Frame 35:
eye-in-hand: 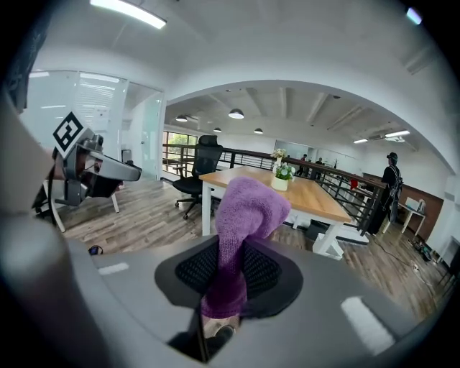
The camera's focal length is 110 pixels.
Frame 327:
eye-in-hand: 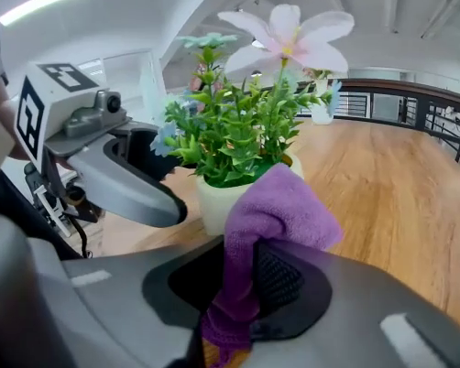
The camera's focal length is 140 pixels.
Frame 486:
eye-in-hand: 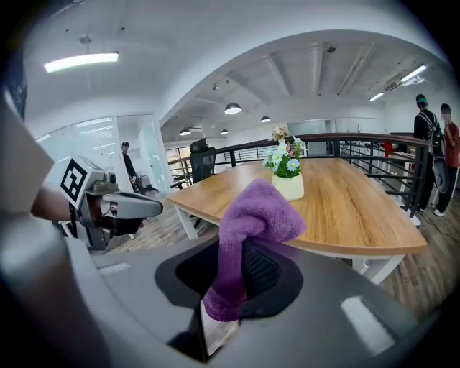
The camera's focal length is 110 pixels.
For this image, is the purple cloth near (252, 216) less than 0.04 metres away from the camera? no
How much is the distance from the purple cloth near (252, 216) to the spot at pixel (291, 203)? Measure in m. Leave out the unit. 0.28
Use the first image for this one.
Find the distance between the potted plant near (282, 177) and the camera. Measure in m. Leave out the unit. 0.70
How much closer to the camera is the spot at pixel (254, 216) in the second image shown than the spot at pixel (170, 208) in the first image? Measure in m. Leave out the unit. 1.51
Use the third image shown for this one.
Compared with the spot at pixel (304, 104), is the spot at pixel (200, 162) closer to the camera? yes
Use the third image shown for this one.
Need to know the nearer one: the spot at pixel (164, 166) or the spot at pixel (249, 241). spot at pixel (249, 241)
